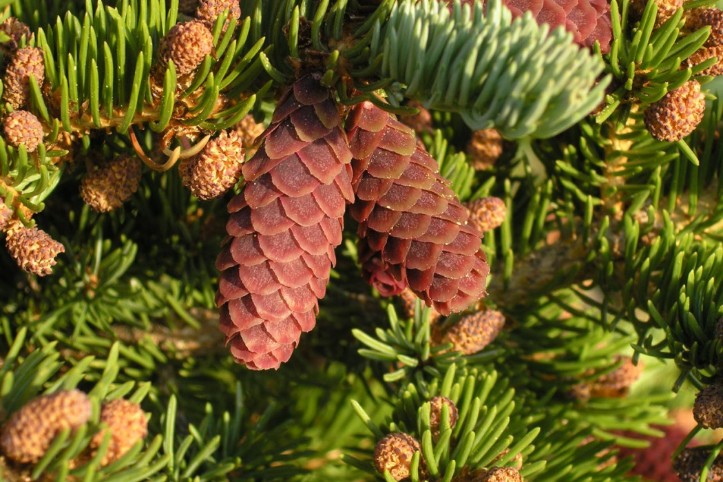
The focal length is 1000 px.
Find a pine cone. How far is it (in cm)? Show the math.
Pixel: (284, 228)
Edge pixels: (250, 366), (320, 76)
Apparent span = sqrt((320 - 250)^2 + (366 - 76)^2) = 298 px
Real span ≈ 4.8 cm
Distance = focal length * real span / apparent span = 1000 * 4.8 / 298 = 16.1 cm
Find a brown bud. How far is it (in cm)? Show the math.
Pixel: (214, 166)
Edge pixels: (191, 191), (240, 139)
Apparent span = sqrt((240 - 191)^2 + (191 - 139)^2) = 71 px
Real span ≈ 1.2 cm
Distance = focal length * real span / apparent span = 1000 * 1.2 / 71 = 16.9 cm
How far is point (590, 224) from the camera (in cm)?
20.9
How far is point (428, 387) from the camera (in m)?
0.19
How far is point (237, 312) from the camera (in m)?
0.16
